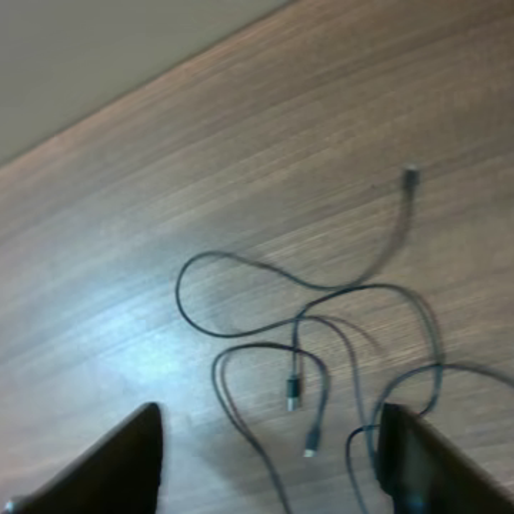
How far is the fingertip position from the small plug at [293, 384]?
About 14.3 inches straight-line.
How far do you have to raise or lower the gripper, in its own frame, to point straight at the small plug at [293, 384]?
You'd move 8.9 inches down.
